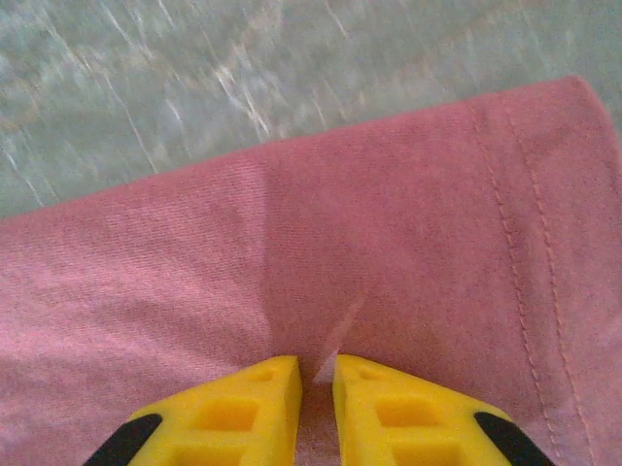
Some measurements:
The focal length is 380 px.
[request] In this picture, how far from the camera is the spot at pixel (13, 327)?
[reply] I'd say 9.0 cm.
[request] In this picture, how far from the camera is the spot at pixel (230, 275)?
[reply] I'd say 8.9 cm.
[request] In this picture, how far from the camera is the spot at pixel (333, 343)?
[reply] I'd say 9.0 cm.
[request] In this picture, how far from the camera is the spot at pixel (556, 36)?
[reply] I'd say 8.5 cm.
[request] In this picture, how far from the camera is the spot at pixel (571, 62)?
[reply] I'd say 8.6 cm.
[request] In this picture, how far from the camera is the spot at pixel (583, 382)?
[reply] I'd say 9.1 cm.
